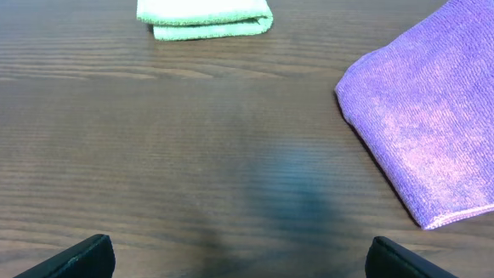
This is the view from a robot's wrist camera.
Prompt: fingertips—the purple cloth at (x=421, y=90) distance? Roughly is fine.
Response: 23 centimetres

